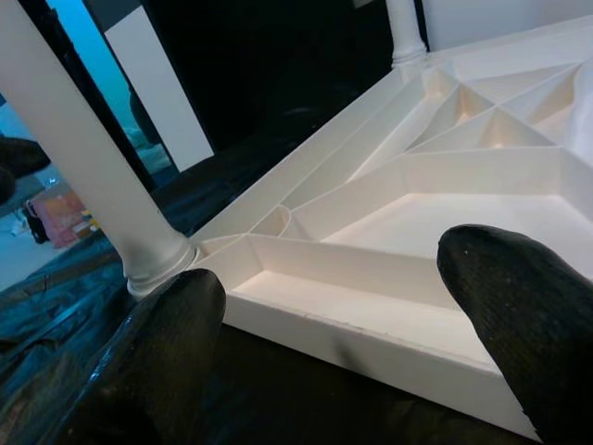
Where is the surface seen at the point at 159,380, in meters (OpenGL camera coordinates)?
(-0.024, -0.028, -0.064)

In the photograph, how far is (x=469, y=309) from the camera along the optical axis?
3.47 inches

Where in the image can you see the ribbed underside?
[444,186]

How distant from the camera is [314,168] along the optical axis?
32.3cm

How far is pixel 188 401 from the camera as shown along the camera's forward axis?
0.07 m

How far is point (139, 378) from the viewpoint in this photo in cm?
6.1

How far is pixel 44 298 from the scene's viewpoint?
404 millimetres

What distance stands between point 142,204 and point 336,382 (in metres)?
0.16

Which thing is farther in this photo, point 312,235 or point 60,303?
point 60,303

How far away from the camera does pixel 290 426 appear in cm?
17.2

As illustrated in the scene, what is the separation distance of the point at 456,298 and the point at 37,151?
0.816 feet

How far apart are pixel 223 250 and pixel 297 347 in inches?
3.28

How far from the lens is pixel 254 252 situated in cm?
25.9

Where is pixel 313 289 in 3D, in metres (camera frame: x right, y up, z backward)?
(0.010, -0.044, -0.231)

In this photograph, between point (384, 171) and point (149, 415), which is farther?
point (384, 171)

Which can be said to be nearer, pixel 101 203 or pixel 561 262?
pixel 561 262

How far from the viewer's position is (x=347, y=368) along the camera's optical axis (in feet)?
0.60

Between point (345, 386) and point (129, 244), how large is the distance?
0.16 meters
